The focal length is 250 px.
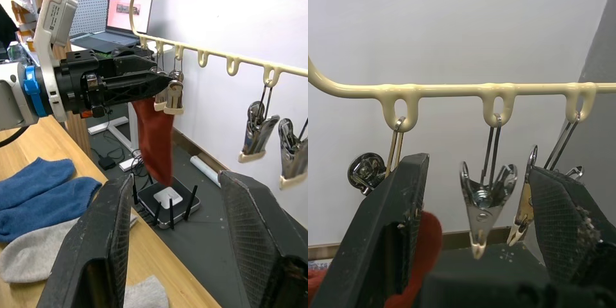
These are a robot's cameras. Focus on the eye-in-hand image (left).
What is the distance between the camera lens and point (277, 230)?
0.063 m

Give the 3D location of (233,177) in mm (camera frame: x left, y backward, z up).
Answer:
(-29, -92, -9)

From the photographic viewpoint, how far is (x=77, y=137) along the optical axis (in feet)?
2.174

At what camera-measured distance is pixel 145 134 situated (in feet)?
1.316

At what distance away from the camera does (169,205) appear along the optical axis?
121.4 centimetres

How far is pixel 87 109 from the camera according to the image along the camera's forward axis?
261mm

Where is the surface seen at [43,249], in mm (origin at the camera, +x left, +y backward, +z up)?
(163, -367, -141)

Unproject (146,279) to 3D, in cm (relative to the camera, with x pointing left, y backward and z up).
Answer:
(1.0, -33.3, -16.9)

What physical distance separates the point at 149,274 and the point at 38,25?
0.319 m

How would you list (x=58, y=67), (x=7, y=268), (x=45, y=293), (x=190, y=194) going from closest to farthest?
(x=45, y=293)
(x=58, y=67)
(x=7, y=268)
(x=190, y=194)

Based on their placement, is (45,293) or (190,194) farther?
(190,194)

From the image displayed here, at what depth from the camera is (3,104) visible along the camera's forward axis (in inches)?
9.15

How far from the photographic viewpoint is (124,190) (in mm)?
84

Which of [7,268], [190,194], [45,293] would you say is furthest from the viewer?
[190,194]

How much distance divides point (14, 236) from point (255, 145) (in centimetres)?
37.2

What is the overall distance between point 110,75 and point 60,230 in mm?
251

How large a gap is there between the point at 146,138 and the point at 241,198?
33.1 centimetres

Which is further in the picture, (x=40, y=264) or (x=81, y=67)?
(x=40, y=264)

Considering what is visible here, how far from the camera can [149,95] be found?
0.916ft

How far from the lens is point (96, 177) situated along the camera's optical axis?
49.2cm

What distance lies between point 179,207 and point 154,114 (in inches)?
36.33

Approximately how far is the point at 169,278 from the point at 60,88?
0.901 ft

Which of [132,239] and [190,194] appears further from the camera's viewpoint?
[190,194]
